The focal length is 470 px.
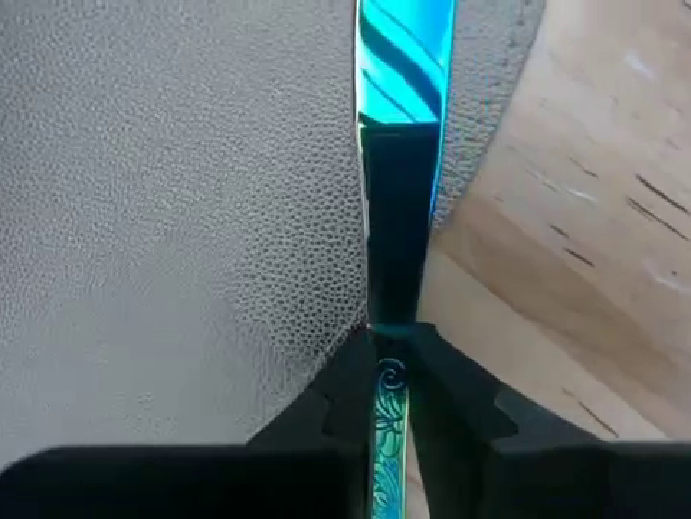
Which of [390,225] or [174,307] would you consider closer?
[390,225]

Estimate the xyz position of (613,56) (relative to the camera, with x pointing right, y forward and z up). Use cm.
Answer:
(5.3, 9.2, 4.0)

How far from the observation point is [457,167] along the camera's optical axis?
0.099 metres

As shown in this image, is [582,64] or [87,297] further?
[87,297]

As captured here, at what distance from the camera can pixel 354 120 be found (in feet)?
0.326

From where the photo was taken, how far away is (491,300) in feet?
0.342

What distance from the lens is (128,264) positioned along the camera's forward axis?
4.44 inches

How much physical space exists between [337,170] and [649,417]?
0.089 metres

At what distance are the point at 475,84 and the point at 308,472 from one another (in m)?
0.086

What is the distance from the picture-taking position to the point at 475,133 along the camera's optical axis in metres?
0.098

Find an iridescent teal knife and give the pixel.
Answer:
(403, 87)

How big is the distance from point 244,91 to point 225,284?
0.044 meters

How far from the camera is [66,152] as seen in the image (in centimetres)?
10.9

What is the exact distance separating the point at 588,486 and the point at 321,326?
75 millimetres

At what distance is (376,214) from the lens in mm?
90

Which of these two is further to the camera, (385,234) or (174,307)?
(174,307)

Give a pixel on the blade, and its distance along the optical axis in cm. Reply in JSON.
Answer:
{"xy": [399, 189], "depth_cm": 8.8}

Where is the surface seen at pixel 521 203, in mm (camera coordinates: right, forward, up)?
(37, 100, 12)

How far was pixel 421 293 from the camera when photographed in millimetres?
105
